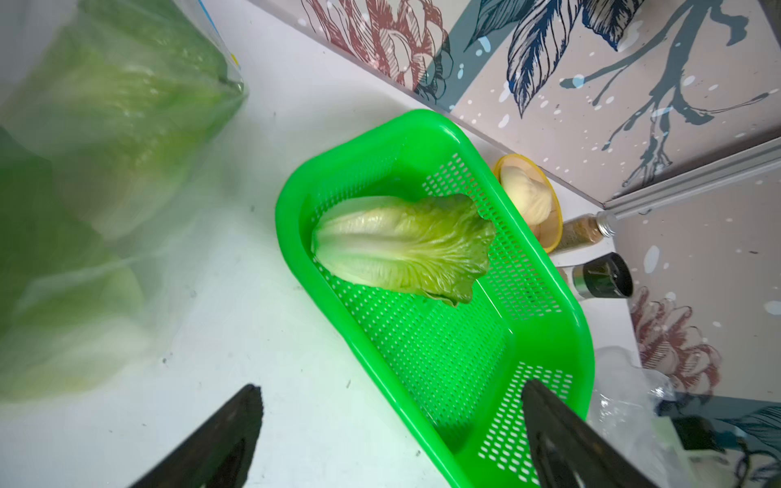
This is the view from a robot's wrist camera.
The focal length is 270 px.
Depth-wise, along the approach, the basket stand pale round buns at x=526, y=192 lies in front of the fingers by 321 mm.
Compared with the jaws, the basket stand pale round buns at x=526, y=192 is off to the right.
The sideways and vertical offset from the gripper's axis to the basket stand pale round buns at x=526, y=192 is 200 mm right and 35 mm down.
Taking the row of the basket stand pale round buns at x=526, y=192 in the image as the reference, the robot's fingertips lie below it.
